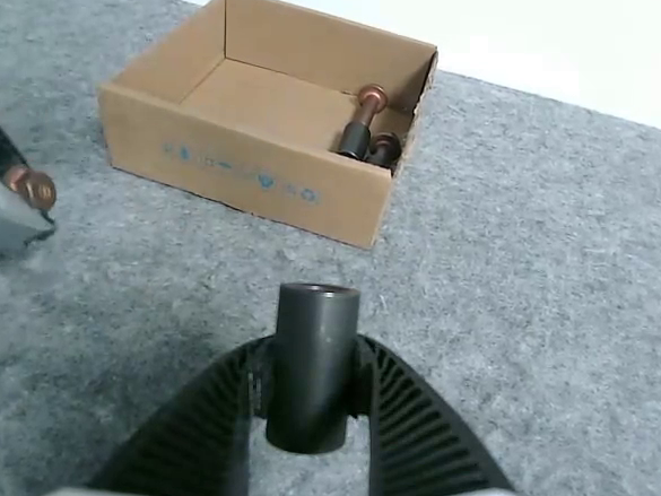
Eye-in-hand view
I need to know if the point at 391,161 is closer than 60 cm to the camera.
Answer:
yes
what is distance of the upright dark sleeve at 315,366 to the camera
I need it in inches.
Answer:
approximately 4.6 in
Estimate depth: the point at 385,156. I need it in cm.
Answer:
approximately 30.9 cm
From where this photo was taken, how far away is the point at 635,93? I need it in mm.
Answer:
approximately 406 mm
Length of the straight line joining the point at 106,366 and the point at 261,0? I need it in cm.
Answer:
approximately 26.1 cm
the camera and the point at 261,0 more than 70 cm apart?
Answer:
no
